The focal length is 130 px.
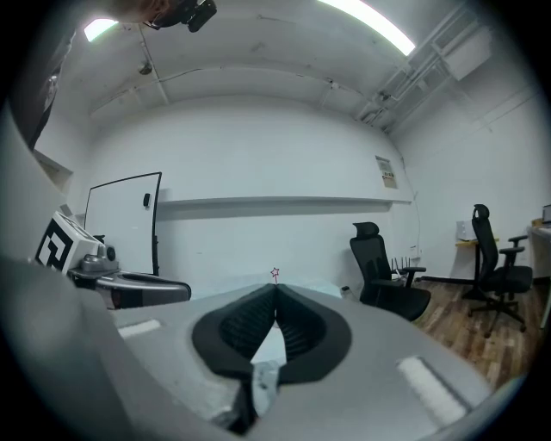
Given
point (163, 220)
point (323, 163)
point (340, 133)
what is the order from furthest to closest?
point (340, 133)
point (323, 163)
point (163, 220)

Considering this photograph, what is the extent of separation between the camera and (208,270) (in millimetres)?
1119

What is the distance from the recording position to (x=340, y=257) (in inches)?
55.88

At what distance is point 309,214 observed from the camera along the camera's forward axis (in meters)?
1.43

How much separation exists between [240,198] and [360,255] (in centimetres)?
122.6

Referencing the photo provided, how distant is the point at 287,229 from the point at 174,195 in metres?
1.17

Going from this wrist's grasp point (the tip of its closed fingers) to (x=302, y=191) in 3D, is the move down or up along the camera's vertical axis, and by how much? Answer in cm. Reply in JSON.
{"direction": "up", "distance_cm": 33.3}

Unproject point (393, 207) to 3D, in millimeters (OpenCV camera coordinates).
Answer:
(1878, -198, 1670)

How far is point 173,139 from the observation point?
3.626 ft

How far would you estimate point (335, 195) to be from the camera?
1353mm

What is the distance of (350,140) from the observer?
160.9cm

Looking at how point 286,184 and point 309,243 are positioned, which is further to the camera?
point 309,243

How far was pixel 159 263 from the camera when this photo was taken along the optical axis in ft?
3.33

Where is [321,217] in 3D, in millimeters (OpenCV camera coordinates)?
(514, -23, 1451)

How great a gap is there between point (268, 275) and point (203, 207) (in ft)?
3.00

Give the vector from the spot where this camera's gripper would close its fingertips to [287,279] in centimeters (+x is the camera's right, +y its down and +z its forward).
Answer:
(8.8, 42.2, 86.7)

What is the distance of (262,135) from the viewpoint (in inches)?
51.73

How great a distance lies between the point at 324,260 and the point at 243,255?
2.871 feet

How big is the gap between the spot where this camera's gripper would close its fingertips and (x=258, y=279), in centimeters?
102.2

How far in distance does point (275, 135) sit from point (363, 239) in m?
1.47

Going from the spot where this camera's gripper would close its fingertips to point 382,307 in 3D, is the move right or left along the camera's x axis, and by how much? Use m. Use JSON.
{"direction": "right", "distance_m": 0.811}

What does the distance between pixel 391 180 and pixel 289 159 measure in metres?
1.76

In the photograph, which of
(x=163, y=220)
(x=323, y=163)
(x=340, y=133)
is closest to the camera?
(x=163, y=220)

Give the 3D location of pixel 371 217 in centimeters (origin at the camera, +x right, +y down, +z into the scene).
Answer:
(135.2, -2.8, 162.3)

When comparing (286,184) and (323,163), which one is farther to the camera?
(323,163)

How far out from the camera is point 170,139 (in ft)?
3.61
